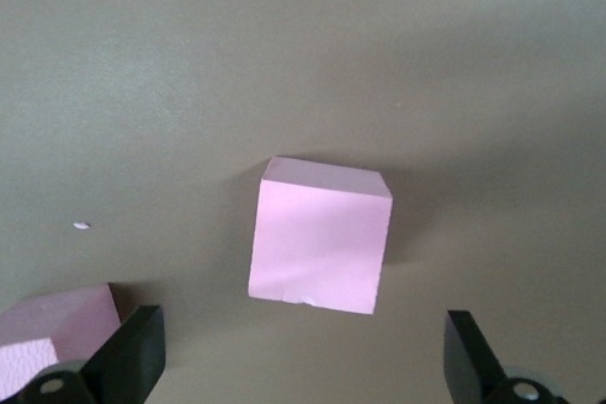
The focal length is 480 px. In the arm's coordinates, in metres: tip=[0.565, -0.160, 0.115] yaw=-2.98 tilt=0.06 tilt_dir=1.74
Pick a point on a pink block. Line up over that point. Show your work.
Pink block: pixel (322, 227)
Going straight down, the gripper lands at: (313, 264)
Offset right in the image ≈ 0.005 m
Offset up in the image ≈ 0.018 m
Image right, in the arm's axes = (cos(yaw), sin(yaw)) = (cos(-2.98), sin(-2.98)) = (-0.987, -0.161)
Image up, in the arm's axes = (-sin(yaw), cos(yaw)) = (0.161, -0.987)
Move = offset right × image right + offset up × image up = 0.005 × (-0.987, -0.161) + 0.018 × (0.161, -0.987) = (-0.002, -0.019) m
Target = tip + move = (0.565, -0.160) + (-0.002, -0.019) = (0.563, -0.179) m
Distance to move = √((-0.002)² + (-0.019)²) = 0.019 m
Lined up before the move (within 0.02 m)? 0.019 < 0.02, so yes
